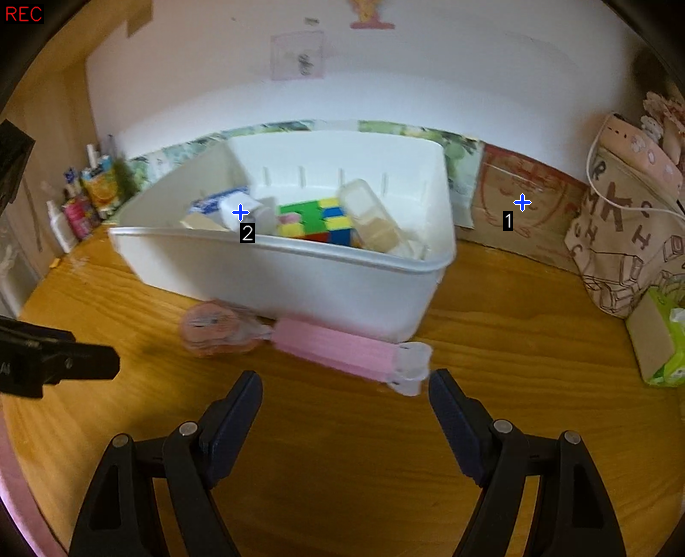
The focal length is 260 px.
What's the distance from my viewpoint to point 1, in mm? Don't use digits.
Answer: Two hundred seventy-eight millimetres.
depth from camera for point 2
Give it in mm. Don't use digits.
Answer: Two hundred twelve millimetres.
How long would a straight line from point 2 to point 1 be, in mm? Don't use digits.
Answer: Three hundred forty-one millimetres.
